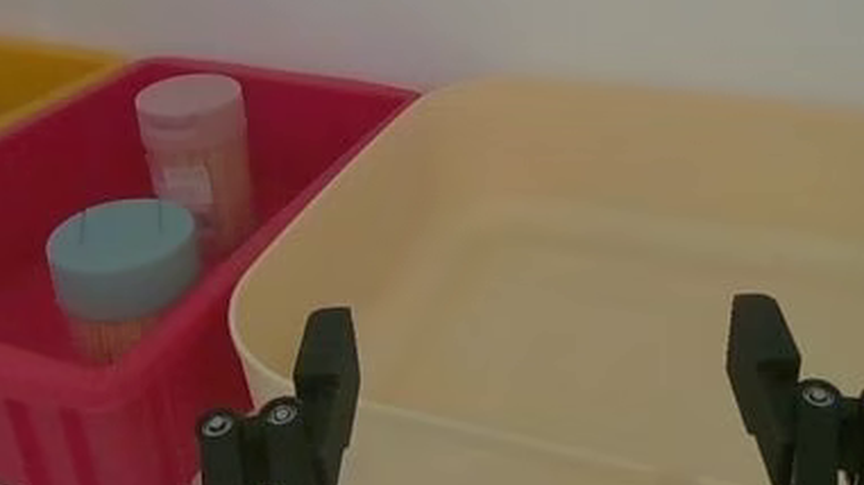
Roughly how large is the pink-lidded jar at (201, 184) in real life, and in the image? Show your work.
Actual size ≈ 9.0 cm
Edge pixels: (186, 75), (212, 257)
Size in pixels = √((212 − 186)² + (257 − 75)²) = 184 px
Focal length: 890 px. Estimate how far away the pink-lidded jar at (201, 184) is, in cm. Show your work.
Distance from the camera = focal length × actual size / size in pixels = 890 × 9.0 / 184 = 43.5 cm
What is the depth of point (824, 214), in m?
0.440
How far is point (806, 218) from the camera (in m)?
0.443
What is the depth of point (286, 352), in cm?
31.2
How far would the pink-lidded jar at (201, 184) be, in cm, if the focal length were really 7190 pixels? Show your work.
Distance from the camera = focal length × actual size / size in pixels = 7190 × 9.0 / 184 = 351.7 cm
